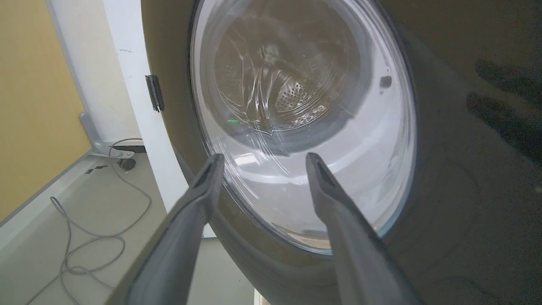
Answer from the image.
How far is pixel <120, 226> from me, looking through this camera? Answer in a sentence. The camera sees pixel <120, 226> at a depth of 686 millimetres.
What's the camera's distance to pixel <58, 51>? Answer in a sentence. Measured from the camera, pixel <58, 51> is 750 millimetres away.
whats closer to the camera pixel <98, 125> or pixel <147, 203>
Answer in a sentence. Between pixel <98, 125> and pixel <147, 203>, the one closer to the camera is pixel <147, 203>.
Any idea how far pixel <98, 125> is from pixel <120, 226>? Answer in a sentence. The direct distance between pixel <98, 125> and pixel <120, 226> works out to 560 millimetres.
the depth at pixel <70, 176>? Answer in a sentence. In camera coordinates, pixel <70, 176> has a depth of 851 millimetres.
